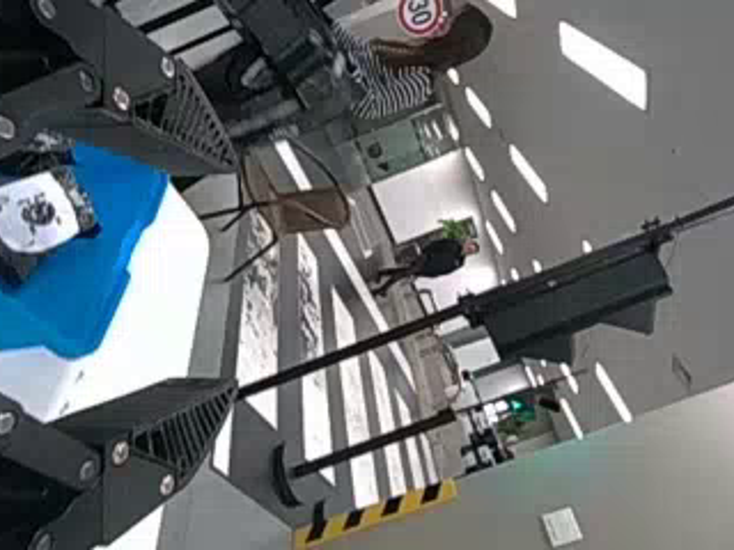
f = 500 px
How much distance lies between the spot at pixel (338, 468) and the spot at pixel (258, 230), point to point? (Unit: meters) My estimate is 1.67 meters.
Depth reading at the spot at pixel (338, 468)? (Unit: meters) Somewhere near 3.24 meters.
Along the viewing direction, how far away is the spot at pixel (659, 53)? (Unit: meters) Maybe 2.81 meters.
